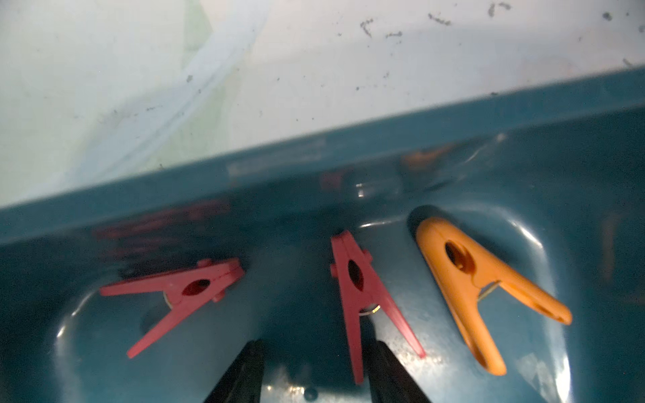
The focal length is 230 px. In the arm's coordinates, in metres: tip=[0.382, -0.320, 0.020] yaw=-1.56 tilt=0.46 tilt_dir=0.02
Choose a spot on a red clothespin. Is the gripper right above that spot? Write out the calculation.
Red clothespin: at (363, 291)
Where the gripper would land: (315, 343)
Error right in the picture: about 0.019 m
Error up in the picture: about 0.022 m
Picture right, in the arm's axes = (cos(yaw), sin(yaw)) = (cos(-1.56), sin(-1.56)) = (0.011, -1.000)
Picture up, in the arm's axes = (-sin(yaw), cos(yaw)) = (1.000, 0.011)
Move = error right * picture right + error up * picture up = 0.019 * (0.011, -1.000) + 0.022 * (1.000, 0.011) = (0.022, -0.019) m
Goal = tip + move = (0.382, -0.320) + (0.022, -0.019) = (0.404, -0.339) m
Length of the move = sqrt(0.022^2 + (-0.019)^2) = 0.029 m
Lined up (within 0.02 m)? 0.029 >= 0.02, so no
